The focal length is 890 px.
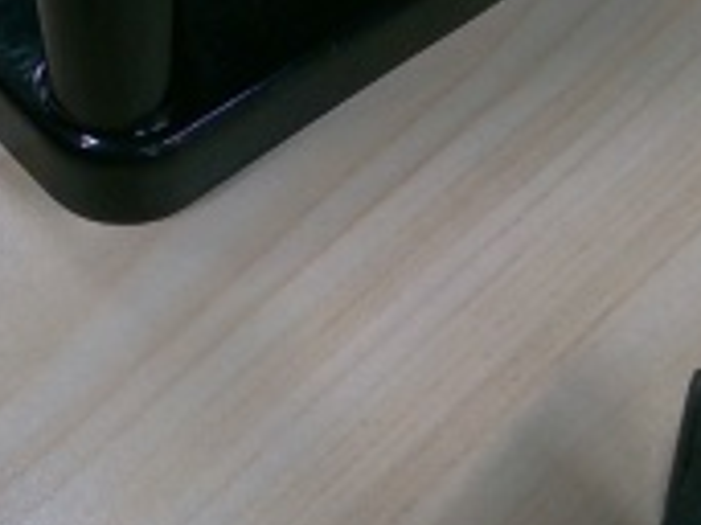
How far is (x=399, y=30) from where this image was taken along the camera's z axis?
13.3 centimetres

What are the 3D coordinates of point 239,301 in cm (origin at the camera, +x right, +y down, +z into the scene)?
(-1.4, 0.5, 11.3)

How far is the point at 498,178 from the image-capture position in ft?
0.430

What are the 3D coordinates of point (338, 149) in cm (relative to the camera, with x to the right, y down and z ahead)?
(-0.2, -1.6, 12.9)

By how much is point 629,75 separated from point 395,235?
0.048 metres

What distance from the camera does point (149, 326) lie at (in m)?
0.108

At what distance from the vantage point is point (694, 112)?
0.144 meters

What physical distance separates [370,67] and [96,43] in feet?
0.154

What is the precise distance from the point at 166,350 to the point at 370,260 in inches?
1.18

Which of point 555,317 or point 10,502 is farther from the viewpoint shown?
point 555,317

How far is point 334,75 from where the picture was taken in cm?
12.7

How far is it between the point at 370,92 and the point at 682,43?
0.050 meters

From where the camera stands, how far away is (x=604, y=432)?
113mm

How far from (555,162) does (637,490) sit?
48mm

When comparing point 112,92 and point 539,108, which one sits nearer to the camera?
point 112,92

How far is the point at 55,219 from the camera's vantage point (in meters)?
0.114

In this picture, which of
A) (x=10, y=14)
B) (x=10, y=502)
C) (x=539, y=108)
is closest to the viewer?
(x=10, y=502)

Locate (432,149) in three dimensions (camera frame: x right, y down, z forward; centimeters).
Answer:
(1.1, -1.5, 13.2)

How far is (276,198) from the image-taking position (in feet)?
0.402

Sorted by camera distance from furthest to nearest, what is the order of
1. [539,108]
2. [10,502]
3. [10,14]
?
[539,108], [10,14], [10,502]

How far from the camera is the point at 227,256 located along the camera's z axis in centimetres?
11.6

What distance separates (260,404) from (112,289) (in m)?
0.024

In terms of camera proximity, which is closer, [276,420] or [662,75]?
[276,420]
